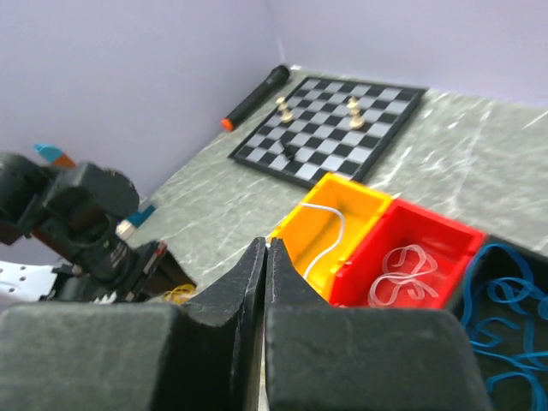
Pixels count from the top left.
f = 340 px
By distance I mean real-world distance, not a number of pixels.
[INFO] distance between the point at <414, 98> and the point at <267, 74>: 459 mm
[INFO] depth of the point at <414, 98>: 667 mm
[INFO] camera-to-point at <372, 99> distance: 712 mm
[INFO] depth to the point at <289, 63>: 982 mm
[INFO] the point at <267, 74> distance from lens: 968 mm
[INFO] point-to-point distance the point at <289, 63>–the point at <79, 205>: 802 mm
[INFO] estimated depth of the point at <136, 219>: 740 mm
